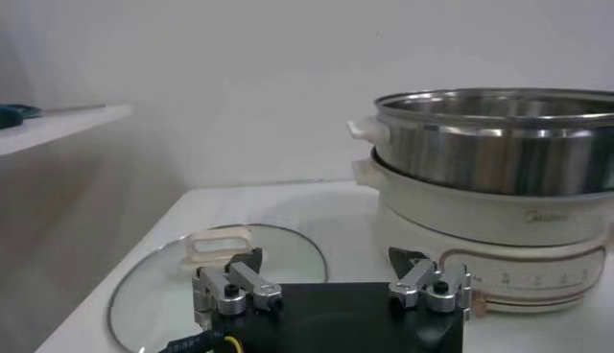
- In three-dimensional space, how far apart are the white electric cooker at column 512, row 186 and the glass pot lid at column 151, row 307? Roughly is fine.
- 424 mm
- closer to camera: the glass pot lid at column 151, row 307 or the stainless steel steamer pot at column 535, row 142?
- The stainless steel steamer pot, by the look of it.
